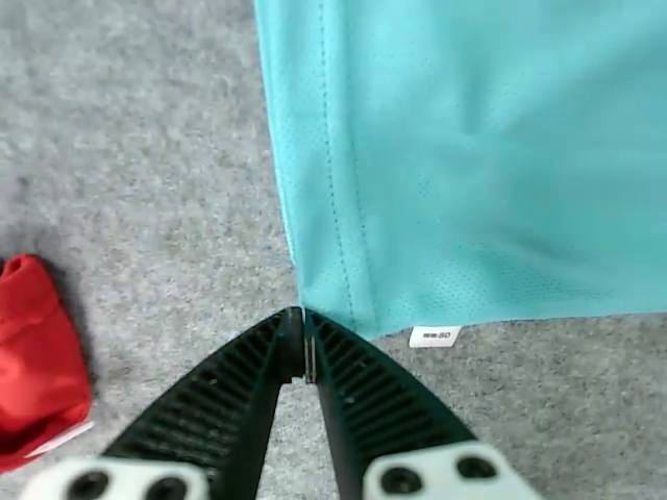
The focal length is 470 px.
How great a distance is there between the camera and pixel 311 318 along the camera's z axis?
0.126m

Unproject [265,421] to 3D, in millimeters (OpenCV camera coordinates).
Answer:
(-12, 38, 103)

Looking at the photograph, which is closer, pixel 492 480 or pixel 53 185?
pixel 492 480

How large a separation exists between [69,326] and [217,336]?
0.046 metres

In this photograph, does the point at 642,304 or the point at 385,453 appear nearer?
the point at 385,453

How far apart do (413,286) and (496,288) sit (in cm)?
2.4

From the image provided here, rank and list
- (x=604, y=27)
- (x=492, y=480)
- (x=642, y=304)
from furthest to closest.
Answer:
(x=642, y=304) → (x=604, y=27) → (x=492, y=480)

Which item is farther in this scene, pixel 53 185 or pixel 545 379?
pixel 545 379

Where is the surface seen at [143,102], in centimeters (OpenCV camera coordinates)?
(-4.7, -3.7, 12.5)

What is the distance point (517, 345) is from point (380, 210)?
7.0 centimetres

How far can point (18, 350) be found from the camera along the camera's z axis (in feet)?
0.438

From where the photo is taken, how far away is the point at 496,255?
0.137 metres

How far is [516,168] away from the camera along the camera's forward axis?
12.8cm

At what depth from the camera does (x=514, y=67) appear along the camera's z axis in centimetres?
11.9

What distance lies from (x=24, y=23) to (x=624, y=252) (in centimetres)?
17.1

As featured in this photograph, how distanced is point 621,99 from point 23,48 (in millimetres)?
151

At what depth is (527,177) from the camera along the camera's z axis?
0.129 m

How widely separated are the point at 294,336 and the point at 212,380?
0.091 feet

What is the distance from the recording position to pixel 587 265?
138mm

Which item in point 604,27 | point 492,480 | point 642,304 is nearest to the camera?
point 492,480

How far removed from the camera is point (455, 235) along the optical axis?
13.6 centimetres

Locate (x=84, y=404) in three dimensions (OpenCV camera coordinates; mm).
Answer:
(-80, 54, 160)

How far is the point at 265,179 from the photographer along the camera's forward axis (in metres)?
0.134
